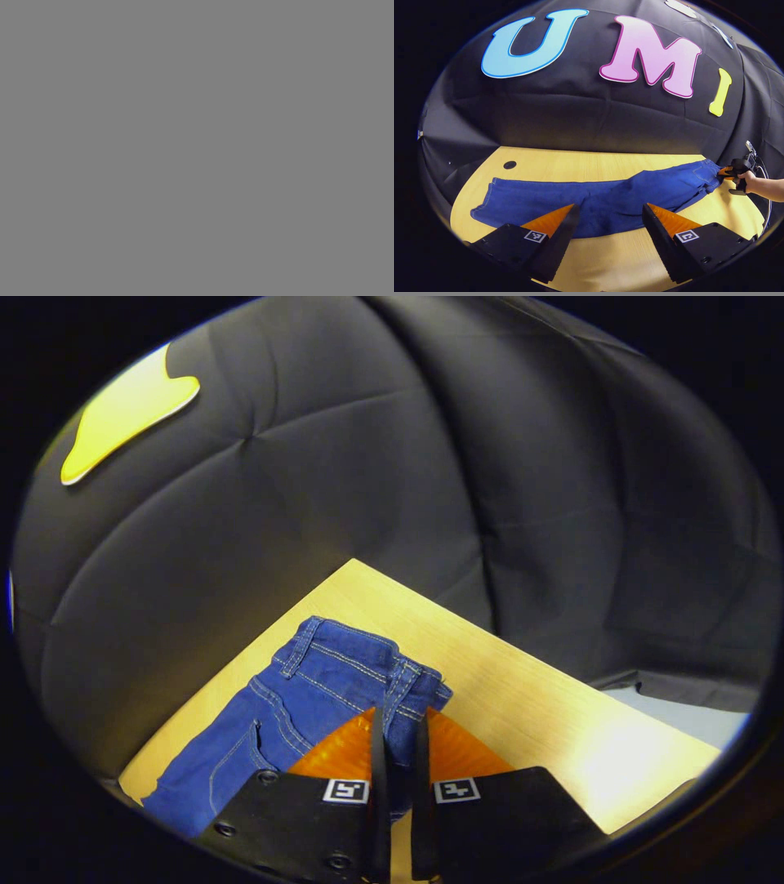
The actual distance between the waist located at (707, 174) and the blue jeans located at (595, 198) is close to 52.1 cm.
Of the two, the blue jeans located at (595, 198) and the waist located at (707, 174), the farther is the waist.
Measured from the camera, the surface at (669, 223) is 7.8 cm away.
